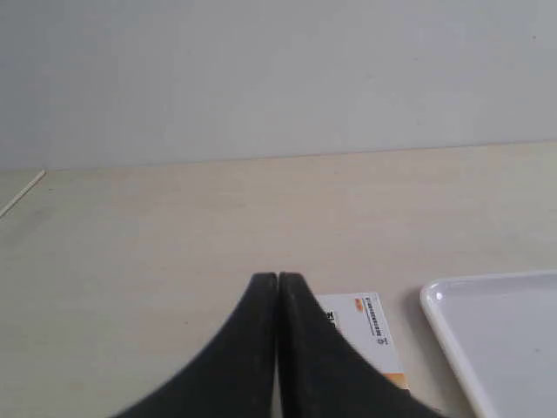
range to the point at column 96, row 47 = 23.3 in
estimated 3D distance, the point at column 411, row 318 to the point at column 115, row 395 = 9.7 in
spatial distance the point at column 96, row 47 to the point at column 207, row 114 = 6.8 in
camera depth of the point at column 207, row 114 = 25.5 in
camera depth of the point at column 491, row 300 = 15.2 in
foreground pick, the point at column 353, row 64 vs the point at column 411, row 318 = The point at column 411, row 318
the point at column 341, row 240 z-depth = 18.9 in
